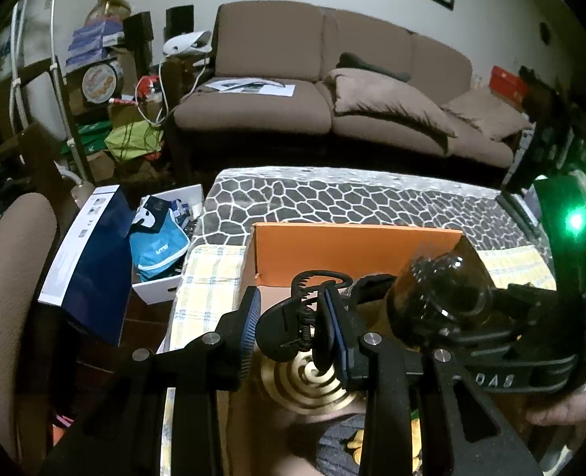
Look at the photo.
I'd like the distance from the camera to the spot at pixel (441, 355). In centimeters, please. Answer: 6.4 centimeters.
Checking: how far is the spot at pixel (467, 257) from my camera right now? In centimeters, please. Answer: 21.2 centimeters.
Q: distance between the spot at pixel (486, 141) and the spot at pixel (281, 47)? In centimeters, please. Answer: 122.4 centimeters.
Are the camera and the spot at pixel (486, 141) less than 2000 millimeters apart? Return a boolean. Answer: True
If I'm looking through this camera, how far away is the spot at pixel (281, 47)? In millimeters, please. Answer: 983 millimeters.
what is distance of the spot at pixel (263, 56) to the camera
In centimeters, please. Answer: 100.5 centimeters.
